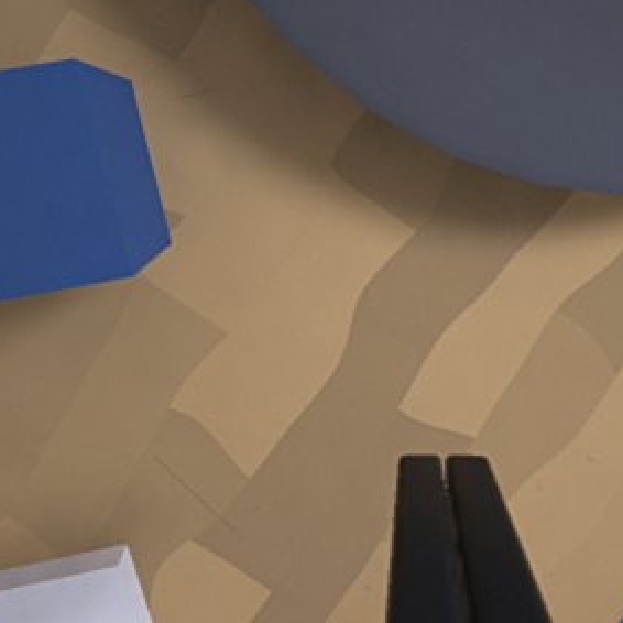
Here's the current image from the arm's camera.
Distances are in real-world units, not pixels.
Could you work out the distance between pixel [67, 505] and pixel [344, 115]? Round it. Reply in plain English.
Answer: Straight line: 0.11 metres.
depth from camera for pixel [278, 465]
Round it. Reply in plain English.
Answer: The camera is 0.17 metres from pixel [278, 465].
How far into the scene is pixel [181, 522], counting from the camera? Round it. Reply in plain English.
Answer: The depth is 0.18 metres.
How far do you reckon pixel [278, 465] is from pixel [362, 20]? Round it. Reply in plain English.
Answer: Around 0.10 metres.
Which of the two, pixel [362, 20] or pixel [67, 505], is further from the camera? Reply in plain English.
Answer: Farther: pixel [67, 505]
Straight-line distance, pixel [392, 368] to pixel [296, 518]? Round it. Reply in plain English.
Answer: Looks like 0.04 metres.
